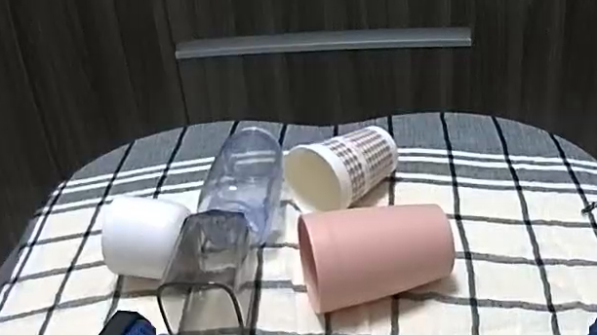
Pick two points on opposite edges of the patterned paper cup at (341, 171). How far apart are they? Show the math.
Actual size ≈ 10.3 cm
Edges: (292, 186), (397, 155)
Apparent size = √((397 - 292)² + (186 - 155)²) = 109 px
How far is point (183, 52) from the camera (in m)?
1.167
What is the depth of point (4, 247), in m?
1.114
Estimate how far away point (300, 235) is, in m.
0.460
